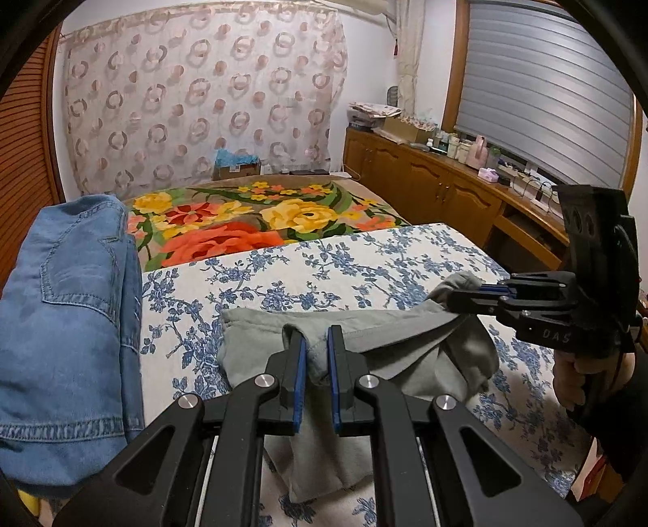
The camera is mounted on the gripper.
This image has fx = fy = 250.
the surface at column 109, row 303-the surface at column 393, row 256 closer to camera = the surface at column 109, row 303
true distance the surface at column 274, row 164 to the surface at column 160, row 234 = 131.2 centimetres
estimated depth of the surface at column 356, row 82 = 169.2 centimetres
